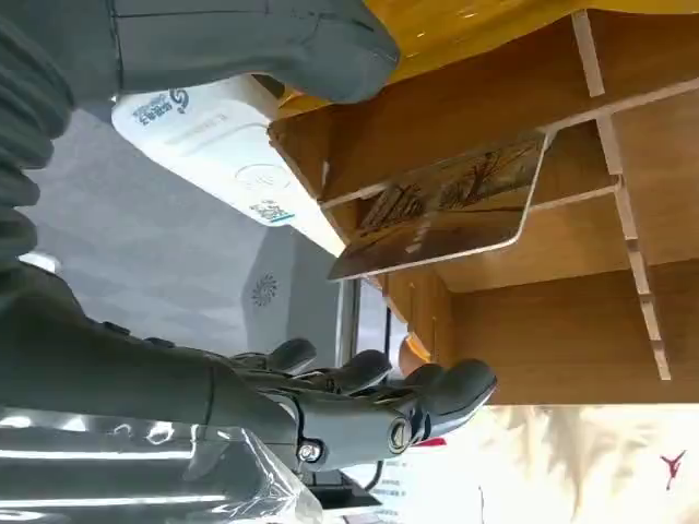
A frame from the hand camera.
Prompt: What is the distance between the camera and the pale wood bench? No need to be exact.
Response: pale wood bench not visible

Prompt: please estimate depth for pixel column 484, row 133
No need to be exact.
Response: ~14 centimeters

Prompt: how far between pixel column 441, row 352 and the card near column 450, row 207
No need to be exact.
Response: ~13 centimeters

